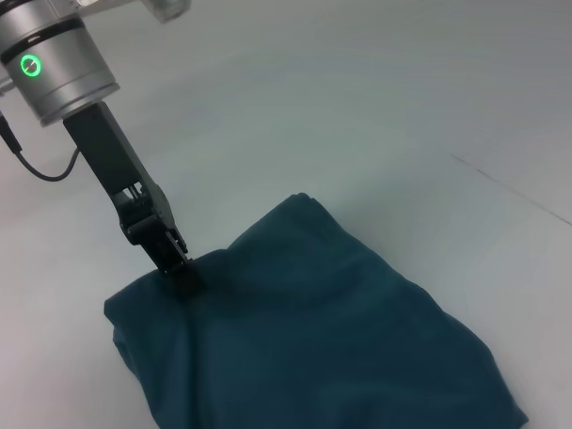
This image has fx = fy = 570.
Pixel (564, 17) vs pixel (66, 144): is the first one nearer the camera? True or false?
false
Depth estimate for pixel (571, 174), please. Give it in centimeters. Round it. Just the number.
55
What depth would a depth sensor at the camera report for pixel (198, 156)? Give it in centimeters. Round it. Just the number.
60
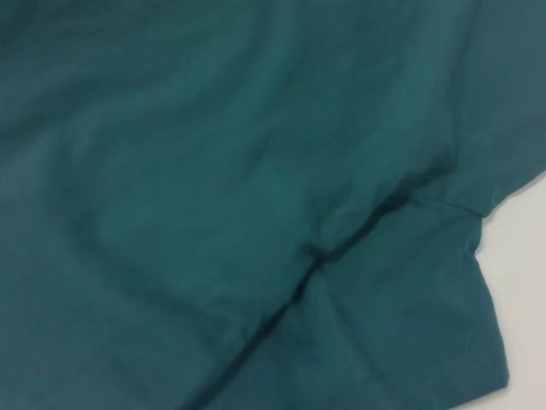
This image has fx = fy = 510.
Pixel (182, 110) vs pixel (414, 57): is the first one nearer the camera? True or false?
true
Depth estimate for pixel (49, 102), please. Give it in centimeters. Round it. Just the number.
23
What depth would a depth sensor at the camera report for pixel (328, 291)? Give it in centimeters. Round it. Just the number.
23
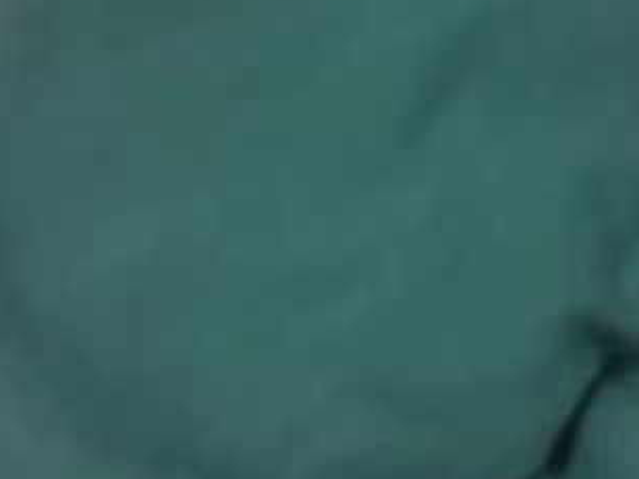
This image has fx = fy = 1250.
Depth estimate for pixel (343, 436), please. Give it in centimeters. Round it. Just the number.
20
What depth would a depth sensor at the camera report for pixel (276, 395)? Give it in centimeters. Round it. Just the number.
20
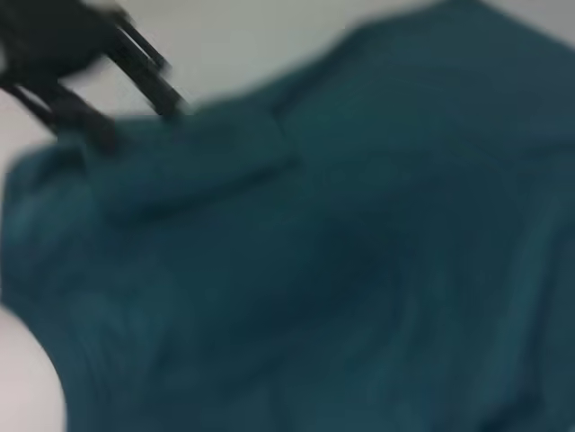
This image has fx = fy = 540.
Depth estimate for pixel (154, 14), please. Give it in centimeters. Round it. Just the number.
71
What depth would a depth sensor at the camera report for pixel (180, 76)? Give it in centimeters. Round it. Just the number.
62
